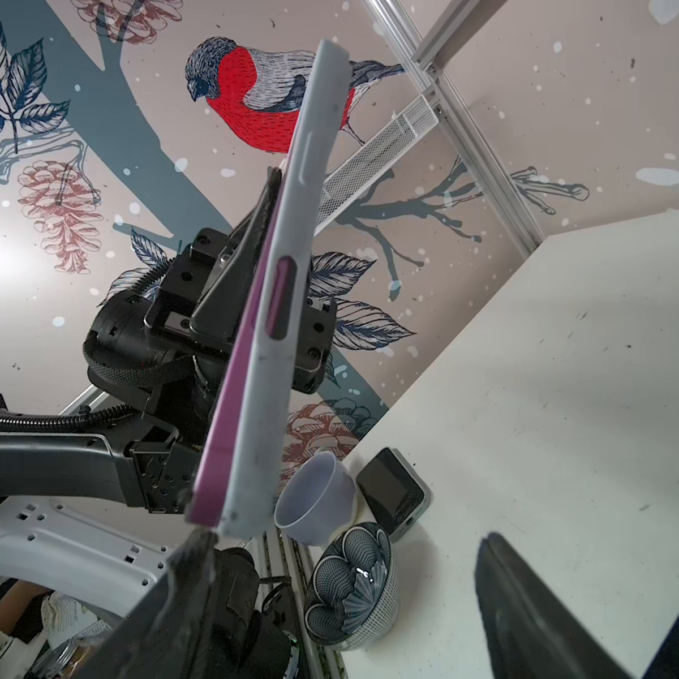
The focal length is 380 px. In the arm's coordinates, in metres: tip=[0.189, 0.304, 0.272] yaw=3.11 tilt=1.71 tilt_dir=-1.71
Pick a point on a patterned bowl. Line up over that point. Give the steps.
Patterned bowl: pixel (351, 606)
Where the gripper would land: (343, 551)
Gap right in the picture ≈ -0.179 m, after correcting for the viewing angle (in raw pixels, the point is right of the landing spot)
Gap up in the picture ≈ 0.237 m, after correcting for the viewing angle (in raw pixels, the point is below the landing spot)
Picture right, in the arm's axes = (cos(yaw), sin(yaw)) = (cos(3.11), sin(3.11)) = (-1.000, 0.032)
Picture up, in the arm's axes = (-sin(yaw), cos(yaw)) = (-0.032, -1.000)
Move = gap right × picture right + gap up × picture up = -0.179 × (-1.000, 0.032) + 0.237 × (-0.032, -1.000) = (0.171, -0.243) m
New position = tip + move = (0.189, 0.304) + (0.171, -0.243) = (0.360, 0.061) m
Length of the move = √(0.171² + (-0.243)²) = 0.297 m
Lined up before the move (within 0.02 m)? 0.297 ≥ 0.02, so no
